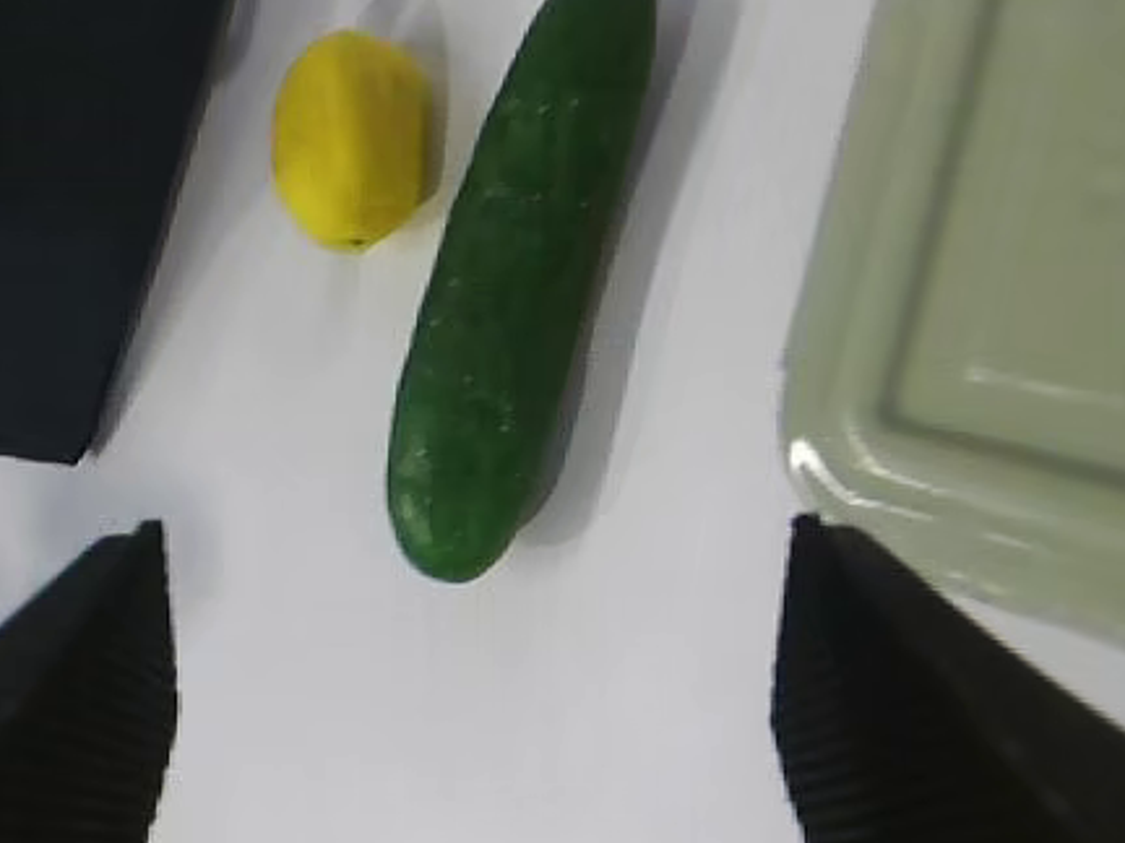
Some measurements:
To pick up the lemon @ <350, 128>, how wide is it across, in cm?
My estimate is 4.7 cm.
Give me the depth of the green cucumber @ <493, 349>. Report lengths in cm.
It's 33.7 cm away.
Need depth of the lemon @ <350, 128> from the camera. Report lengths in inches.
Maybe 14.9 in.
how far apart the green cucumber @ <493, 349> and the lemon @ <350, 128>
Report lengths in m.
The distance is about 0.089 m.
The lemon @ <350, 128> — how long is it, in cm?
Maybe 6.7 cm.
